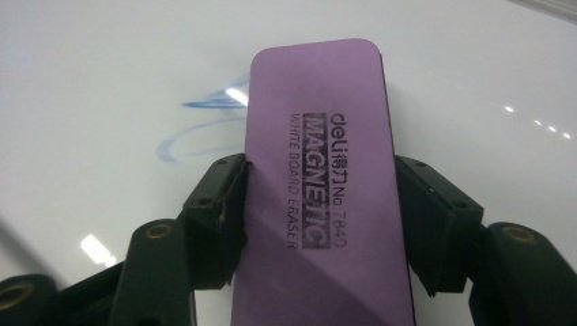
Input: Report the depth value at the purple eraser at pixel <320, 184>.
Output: About 8.3 centimetres.
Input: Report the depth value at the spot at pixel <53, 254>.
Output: About 12.5 centimetres.
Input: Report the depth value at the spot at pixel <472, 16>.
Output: About 15.3 centimetres.
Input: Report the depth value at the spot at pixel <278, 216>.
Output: About 8.3 centimetres.
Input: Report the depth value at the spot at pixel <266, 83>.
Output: About 9.8 centimetres.
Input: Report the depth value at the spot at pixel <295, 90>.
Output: About 9.5 centimetres.
